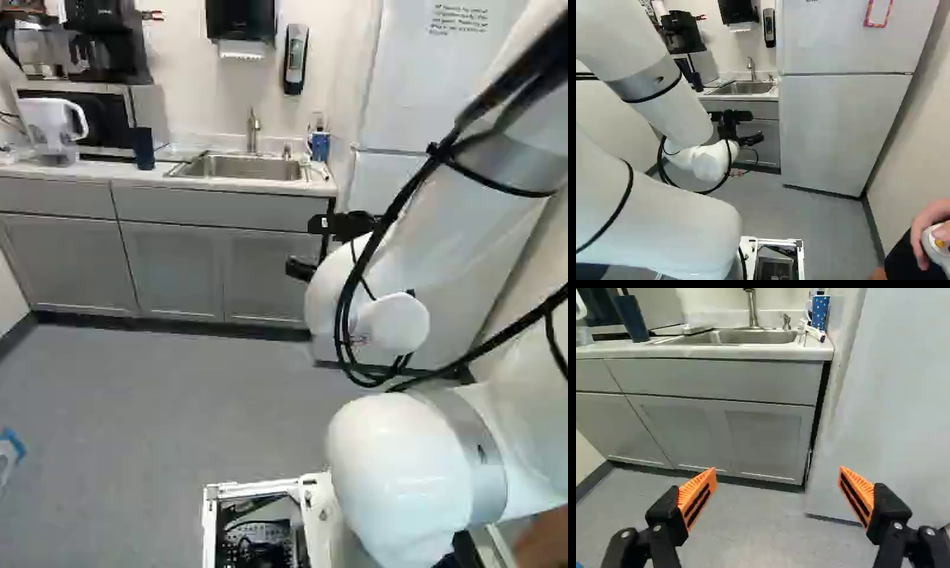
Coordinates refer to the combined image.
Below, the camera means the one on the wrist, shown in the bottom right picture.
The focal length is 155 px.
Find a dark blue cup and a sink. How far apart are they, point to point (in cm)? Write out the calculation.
Dark blue cup: pixel (632, 318), depth ≈ 60.1 cm
Sink: pixel (736, 337), depth ≈ 89.9 cm
Difference in the image plane ≈ 36.2 cm
Depth difference = 89.9 - 60.1 = 29.8 cm
Distance = √(difference in the image plane² + depth difference²) = √(36.2² + 29.8²) = 46.9 cm
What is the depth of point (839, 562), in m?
0.686
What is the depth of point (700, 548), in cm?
75.2
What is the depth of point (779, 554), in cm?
72.3
